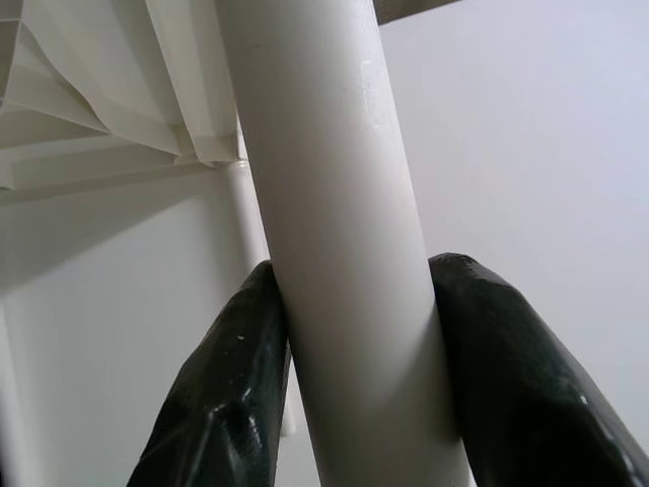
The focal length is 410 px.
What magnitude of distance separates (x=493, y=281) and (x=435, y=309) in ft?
0.037

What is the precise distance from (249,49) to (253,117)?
0.038 feet

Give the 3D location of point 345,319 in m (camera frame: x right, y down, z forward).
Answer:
(0.004, 0.014, 0.071)

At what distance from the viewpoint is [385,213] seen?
73mm

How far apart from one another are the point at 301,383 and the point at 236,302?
1.9 centimetres

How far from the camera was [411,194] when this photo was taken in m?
0.080

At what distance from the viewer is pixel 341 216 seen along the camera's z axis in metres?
0.070

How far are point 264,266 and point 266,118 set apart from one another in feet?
0.102

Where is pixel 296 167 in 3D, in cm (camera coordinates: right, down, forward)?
(-0.4, -1.2, 7.1)

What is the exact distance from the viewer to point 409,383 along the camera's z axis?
7.0cm

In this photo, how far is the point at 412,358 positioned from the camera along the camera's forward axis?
7.1 centimetres

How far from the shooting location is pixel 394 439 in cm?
7.1

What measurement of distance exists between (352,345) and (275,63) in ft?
0.165

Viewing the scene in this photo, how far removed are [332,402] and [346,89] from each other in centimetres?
5.5

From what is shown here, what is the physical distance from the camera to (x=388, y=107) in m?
0.079

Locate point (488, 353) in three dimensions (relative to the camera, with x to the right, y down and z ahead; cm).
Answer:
(2.5, 1.7, 6.1)

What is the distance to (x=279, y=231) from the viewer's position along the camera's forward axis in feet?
0.247

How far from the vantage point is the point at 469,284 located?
7.1 cm
